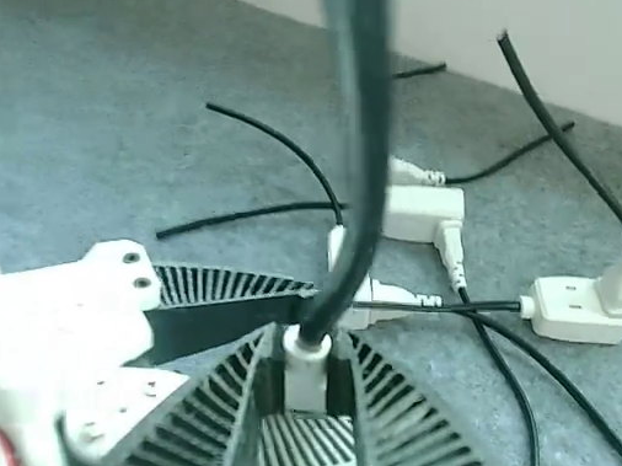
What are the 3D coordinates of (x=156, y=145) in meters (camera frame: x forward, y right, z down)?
(0.379, -0.103, -0.058)

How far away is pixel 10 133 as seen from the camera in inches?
15.25

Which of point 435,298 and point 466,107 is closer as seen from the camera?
point 435,298

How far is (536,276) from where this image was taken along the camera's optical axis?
30.8 centimetres

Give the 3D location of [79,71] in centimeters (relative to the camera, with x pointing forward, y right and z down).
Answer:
(43.0, -17.3, -12.1)

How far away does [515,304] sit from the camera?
11.31 inches

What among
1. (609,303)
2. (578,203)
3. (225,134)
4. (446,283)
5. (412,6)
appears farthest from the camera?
(412,6)

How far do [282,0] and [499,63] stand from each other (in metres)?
0.201

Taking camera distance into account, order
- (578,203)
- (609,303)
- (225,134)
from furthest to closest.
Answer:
(225,134)
(578,203)
(609,303)

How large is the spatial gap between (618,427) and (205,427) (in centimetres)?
23.6

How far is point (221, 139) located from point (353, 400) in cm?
30.0

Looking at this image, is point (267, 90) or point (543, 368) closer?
point (543, 368)

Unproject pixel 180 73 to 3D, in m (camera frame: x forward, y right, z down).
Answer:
(0.428, -0.099, -0.121)

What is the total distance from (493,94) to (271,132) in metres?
0.171

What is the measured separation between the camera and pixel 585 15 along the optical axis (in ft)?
1.239

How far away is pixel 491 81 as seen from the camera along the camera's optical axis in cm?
42.1

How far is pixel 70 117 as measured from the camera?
0.397 metres

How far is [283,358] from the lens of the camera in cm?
11.7

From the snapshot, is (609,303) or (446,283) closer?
(609,303)

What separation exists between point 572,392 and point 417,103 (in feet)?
0.751

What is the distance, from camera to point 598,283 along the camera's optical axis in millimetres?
281

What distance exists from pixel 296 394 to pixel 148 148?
0.290 m

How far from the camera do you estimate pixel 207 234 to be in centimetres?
33.1
